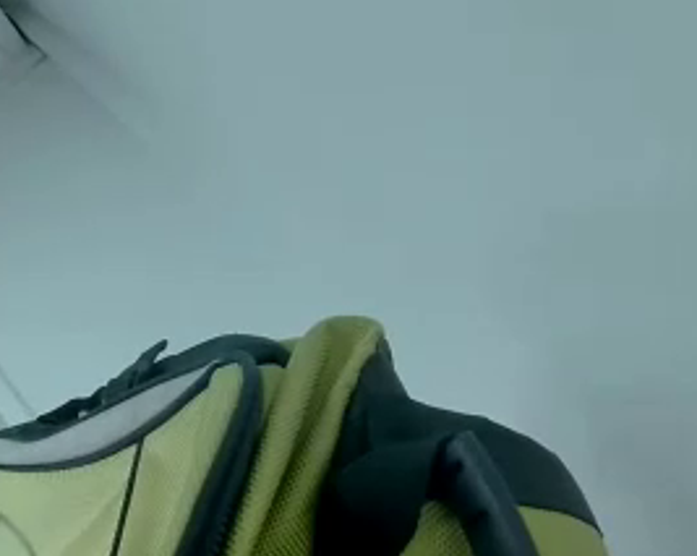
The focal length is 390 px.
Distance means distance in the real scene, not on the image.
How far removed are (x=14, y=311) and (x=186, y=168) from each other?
790 millimetres

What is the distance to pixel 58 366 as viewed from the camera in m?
1.045

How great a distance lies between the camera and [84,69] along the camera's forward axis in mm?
1210

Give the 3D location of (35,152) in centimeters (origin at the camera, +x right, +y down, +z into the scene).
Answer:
(-110.4, -56.8, 121.3)

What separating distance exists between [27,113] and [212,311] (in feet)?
3.730

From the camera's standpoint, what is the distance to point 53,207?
118.0cm

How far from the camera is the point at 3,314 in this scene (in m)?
1.034

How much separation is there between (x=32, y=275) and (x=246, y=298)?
0.776m

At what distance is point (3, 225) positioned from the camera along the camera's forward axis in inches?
43.83

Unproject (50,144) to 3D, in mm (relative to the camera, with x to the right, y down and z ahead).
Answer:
(-1042, -588, 1236)

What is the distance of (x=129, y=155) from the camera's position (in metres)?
1.295

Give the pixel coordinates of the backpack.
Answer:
(97, 497)

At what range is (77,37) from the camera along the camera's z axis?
111.1 cm

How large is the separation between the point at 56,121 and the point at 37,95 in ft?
0.600

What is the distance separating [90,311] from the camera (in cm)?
112.2
